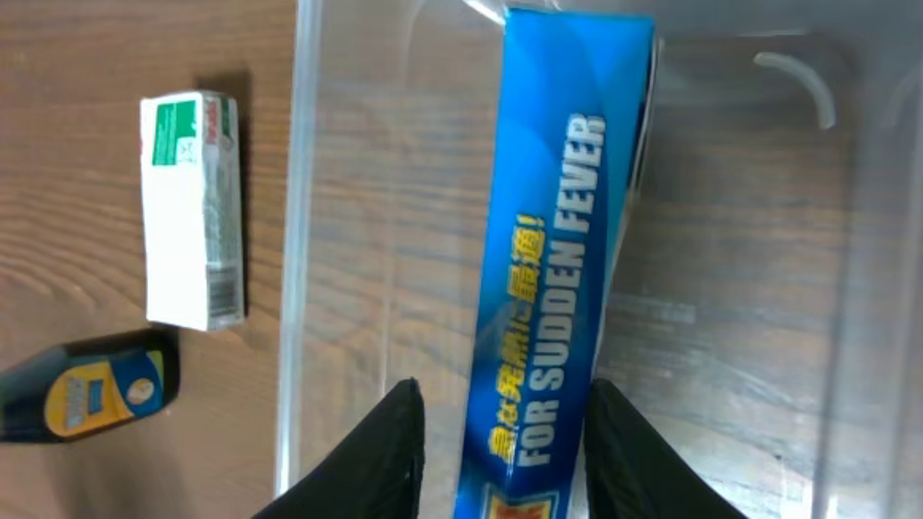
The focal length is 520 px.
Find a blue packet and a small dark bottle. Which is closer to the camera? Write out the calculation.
Blue packet: pixel (577, 67), depth ≈ 7.7 cm
Small dark bottle: pixel (97, 383), depth ≈ 27.1 cm
Comparison: 7.7 < 27.1
Closer: blue packet
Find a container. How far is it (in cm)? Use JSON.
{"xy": [811, 343], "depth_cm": 16.0}
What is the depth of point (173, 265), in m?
0.265
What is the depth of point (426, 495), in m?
0.229
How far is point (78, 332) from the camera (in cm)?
37.0
